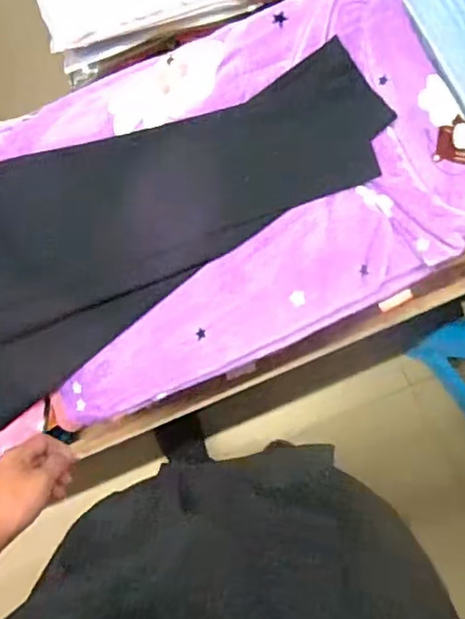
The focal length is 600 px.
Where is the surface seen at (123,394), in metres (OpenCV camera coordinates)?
(-0.160, 0.121, 0.866)

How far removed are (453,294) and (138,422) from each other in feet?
1.894

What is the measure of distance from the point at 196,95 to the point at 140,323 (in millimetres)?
357

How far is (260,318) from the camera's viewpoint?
875mm

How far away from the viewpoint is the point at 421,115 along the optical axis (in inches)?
35.16

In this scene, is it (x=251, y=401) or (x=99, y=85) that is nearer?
(x=99, y=85)

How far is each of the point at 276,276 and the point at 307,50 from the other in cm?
35.2

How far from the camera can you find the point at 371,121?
891 millimetres

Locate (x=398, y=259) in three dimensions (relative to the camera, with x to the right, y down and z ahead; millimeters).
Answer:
(229, -73, 866)

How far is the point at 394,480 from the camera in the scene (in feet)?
5.382

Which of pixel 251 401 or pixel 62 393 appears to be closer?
pixel 62 393

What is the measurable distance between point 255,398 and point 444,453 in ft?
1.633

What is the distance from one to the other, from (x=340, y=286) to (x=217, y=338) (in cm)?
19.0

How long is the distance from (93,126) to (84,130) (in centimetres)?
1.5

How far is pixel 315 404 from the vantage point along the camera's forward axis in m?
1.568

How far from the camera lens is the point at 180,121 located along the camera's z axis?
891mm

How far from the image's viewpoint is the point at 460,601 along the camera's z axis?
1645mm

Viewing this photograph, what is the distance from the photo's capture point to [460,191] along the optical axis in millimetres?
889

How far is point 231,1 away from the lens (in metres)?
0.966

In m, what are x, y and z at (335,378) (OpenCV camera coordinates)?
(0.250, 0.165, 1.539)

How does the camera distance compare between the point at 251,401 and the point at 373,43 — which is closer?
the point at 373,43
